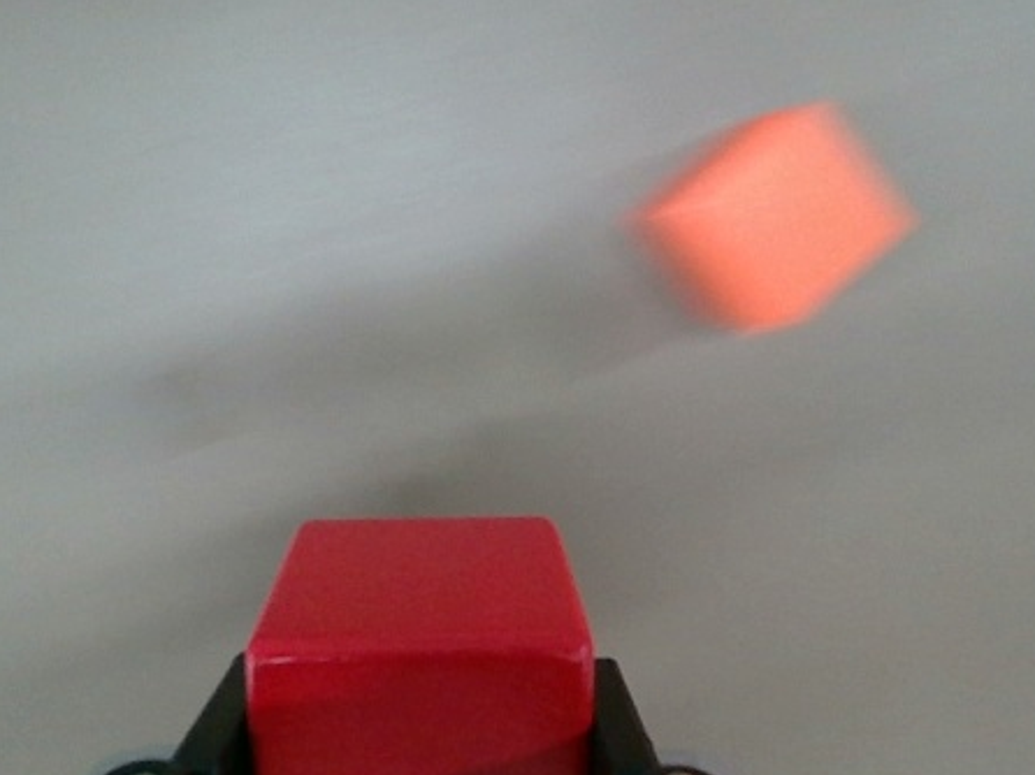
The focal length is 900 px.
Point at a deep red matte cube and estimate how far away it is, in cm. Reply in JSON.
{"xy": [421, 653], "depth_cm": 13.0}
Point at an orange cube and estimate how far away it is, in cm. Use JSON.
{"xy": [787, 212], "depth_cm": 26.9}
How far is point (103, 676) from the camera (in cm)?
31.3
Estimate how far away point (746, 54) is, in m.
0.309
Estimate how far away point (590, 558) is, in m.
0.325
